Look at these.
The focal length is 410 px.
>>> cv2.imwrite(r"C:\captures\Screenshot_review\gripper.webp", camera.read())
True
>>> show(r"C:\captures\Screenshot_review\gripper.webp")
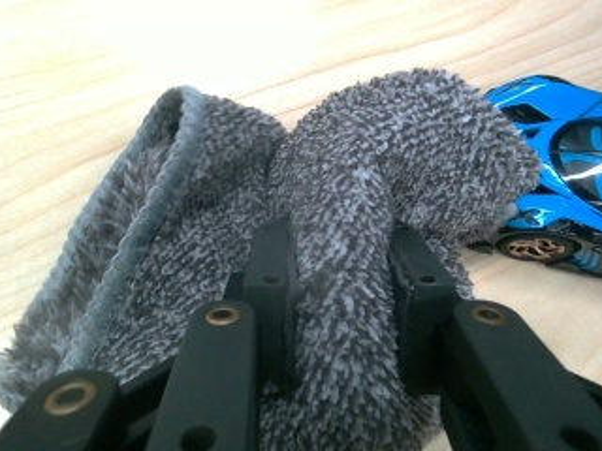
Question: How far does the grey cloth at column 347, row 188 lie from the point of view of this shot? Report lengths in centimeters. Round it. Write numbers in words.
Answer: Seven centimetres

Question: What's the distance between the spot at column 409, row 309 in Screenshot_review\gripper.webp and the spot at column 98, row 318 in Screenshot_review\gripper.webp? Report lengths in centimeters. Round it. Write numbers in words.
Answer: Six centimetres

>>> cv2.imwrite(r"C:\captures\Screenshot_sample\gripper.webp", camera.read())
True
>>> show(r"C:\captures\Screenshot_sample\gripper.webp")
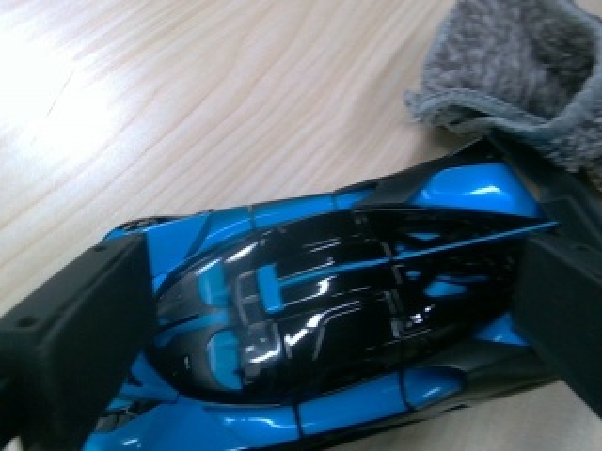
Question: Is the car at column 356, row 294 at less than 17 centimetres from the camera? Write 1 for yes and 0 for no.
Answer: 1

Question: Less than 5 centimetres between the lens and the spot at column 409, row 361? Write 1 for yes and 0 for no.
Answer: 0

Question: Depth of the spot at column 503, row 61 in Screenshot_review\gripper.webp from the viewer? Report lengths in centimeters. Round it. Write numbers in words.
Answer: Nineteen centimetres

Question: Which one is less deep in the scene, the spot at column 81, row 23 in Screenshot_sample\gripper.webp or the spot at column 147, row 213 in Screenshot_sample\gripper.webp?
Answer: The spot at column 147, row 213 in Screenshot_sample\gripper.webp

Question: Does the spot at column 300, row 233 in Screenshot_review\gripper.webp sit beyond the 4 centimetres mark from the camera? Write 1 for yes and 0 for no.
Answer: 1

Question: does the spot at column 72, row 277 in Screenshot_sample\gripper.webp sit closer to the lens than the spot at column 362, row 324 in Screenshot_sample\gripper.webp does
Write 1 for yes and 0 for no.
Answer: 1

